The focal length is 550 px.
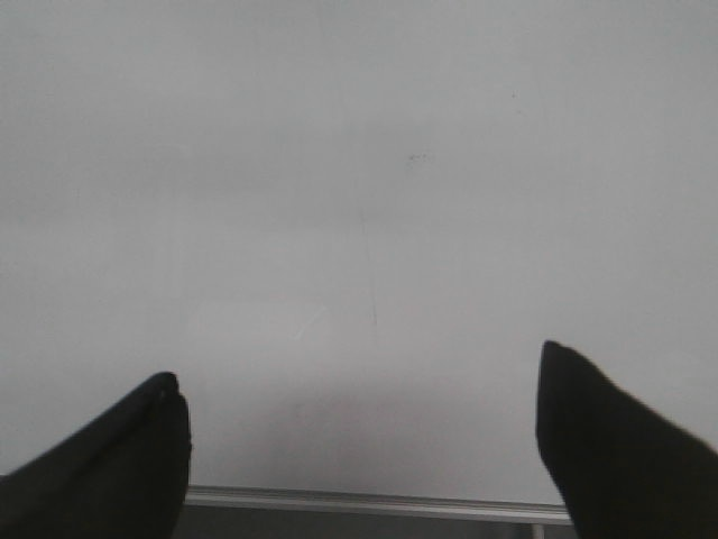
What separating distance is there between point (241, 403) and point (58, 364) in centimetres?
11.7

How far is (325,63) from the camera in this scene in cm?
26.4

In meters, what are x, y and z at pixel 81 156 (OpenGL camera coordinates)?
(-0.143, 0.052, -0.291)

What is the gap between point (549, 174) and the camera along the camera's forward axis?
283 millimetres

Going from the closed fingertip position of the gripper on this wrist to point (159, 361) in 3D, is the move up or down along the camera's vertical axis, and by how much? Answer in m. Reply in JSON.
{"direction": "down", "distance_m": 0.033}

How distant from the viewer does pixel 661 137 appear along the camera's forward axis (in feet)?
0.89

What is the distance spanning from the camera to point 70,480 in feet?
0.25

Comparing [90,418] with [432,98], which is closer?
[432,98]

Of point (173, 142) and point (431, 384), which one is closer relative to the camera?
point (173, 142)

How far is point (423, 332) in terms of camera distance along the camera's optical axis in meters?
0.33

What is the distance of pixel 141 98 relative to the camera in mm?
275

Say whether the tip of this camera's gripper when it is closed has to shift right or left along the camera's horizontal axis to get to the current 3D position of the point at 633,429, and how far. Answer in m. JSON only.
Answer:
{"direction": "right", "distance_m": 0.039}

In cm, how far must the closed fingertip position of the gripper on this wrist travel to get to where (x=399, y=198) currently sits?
18.8

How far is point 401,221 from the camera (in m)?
0.30

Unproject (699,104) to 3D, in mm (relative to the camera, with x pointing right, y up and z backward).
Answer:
(163, 72, -264)

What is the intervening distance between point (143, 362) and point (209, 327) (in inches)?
2.07

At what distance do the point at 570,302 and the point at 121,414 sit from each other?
0.898 ft

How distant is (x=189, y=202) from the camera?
299 mm

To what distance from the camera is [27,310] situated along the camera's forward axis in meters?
0.34

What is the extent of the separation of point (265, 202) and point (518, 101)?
138 mm

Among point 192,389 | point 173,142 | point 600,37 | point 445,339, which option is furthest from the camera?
point 192,389

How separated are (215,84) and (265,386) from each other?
18.6cm

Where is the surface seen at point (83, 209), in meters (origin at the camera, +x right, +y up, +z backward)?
(-0.149, 0.026, -0.304)

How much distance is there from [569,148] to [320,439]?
0.780 feet

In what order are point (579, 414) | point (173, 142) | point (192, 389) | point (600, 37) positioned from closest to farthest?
point (579, 414) < point (600, 37) < point (173, 142) < point (192, 389)

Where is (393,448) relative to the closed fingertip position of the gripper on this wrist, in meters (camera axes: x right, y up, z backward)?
(0.022, -0.096, -0.254)

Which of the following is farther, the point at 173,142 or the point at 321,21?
the point at 173,142
